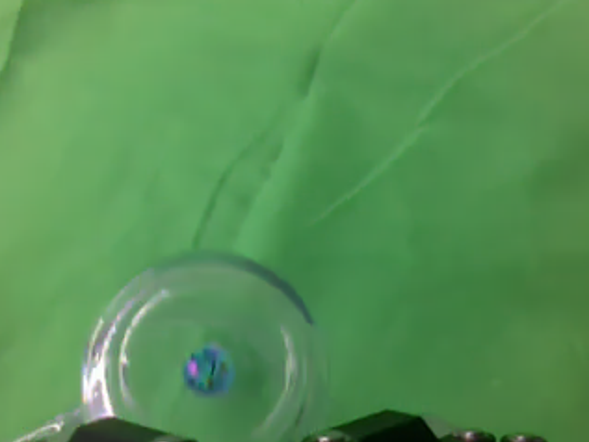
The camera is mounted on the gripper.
Which sits further from the lens, the spot at column 162, row 216 or the spot at column 424, row 344?
Looking at the spot at column 424, row 344 and the spot at column 162, row 216, the one further back is the spot at column 162, row 216.
Which sits further from the lens, the spot at column 478, row 108 or the spot at column 78, row 156?
Looking at the spot at column 78, row 156 and the spot at column 478, row 108, the one further back is the spot at column 78, row 156.
Which sits further from the lens, the spot at column 476, row 194 or the spot at column 264, row 12?
Looking at the spot at column 264, row 12 and the spot at column 476, row 194, the one further back is the spot at column 264, row 12.
Distance, the spot at column 424, row 344 to the spot at column 162, row 216 (mm)?
The vector from the spot at column 424, row 344 to the spot at column 162, row 216 has a length of 143 mm.
